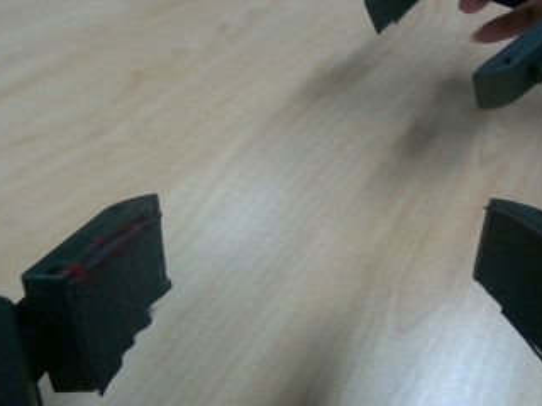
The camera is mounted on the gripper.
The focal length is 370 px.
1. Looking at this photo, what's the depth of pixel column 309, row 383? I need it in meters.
Close to 0.143 meters.
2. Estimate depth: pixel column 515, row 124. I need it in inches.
9.7 inches, roughly.
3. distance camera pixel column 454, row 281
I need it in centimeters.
The depth is 17.2 centimeters.
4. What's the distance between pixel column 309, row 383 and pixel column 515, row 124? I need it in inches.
Roughly 8.8 inches in a straight line.
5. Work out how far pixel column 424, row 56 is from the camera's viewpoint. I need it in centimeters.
About 29.5 centimeters.
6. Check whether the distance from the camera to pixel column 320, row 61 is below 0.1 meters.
Nope
